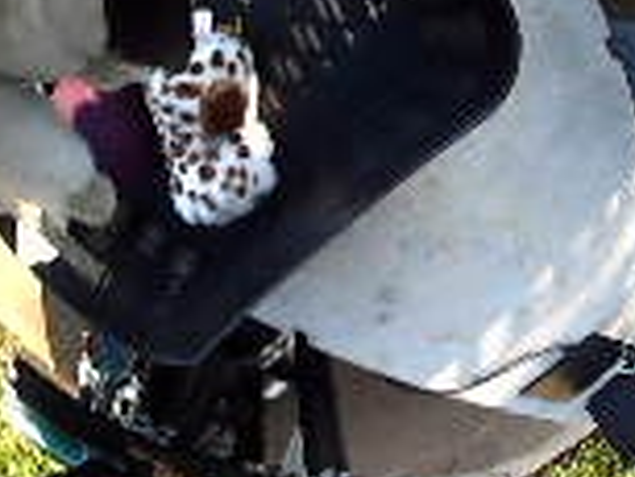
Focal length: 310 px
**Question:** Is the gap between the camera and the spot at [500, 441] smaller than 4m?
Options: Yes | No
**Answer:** Yes

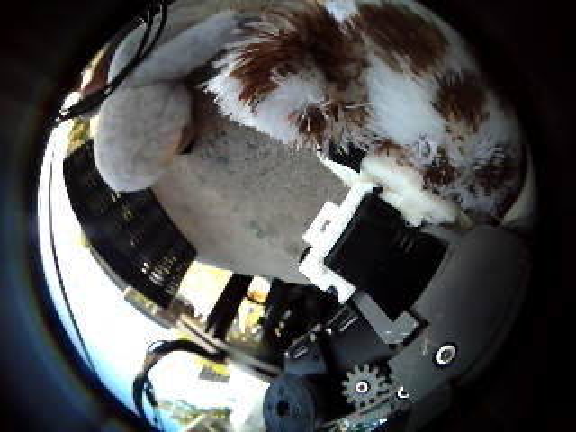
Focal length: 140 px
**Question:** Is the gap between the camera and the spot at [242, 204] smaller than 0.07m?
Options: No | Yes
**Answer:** No

